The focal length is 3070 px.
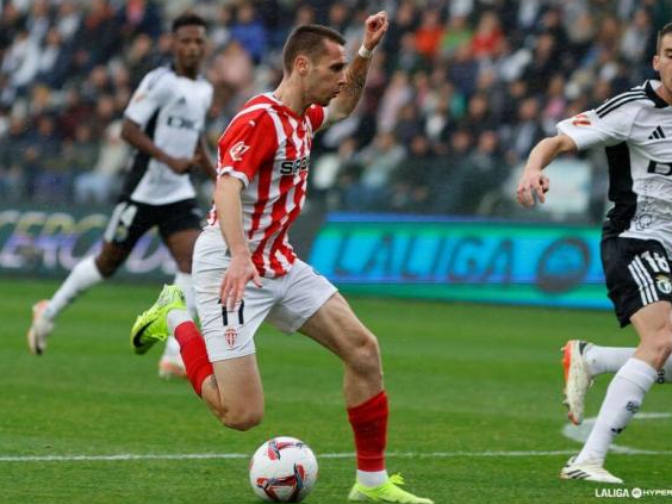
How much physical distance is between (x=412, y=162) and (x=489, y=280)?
245 centimetres

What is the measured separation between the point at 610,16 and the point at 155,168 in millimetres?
20157

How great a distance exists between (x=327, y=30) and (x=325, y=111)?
1.28 m

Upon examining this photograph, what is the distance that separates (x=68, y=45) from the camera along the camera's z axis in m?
52.7

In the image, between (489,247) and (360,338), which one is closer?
(360,338)

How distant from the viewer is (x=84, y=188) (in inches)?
1743

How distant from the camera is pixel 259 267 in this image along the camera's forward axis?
46.9ft

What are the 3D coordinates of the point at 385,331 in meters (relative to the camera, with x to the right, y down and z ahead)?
(0.52, 0.84, 32.35)

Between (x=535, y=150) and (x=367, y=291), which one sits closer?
(x=535, y=150)

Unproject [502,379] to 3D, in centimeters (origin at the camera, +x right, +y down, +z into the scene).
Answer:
(136, 104, 2518)

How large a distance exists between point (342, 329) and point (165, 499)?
1.18 m

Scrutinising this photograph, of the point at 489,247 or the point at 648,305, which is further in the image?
the point at 489,247

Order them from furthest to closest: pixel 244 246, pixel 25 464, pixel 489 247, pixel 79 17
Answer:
pixel 79 17 > pixel 489 247 > pixel 25 464 > pixel 244 246

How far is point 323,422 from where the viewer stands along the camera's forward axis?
1969cm

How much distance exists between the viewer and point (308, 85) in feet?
46.7

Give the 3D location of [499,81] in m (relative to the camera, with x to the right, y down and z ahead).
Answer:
(2.35, -2.44, 44.09)

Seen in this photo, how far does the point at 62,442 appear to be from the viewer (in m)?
17.2

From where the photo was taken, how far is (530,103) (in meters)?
42.2

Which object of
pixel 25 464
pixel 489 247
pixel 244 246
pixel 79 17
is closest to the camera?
pixel 244 246

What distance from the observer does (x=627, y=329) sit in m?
34.2

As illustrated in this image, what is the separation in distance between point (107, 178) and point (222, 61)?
5.52 m

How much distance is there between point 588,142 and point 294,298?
7.22ft

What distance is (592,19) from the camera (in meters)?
44.2
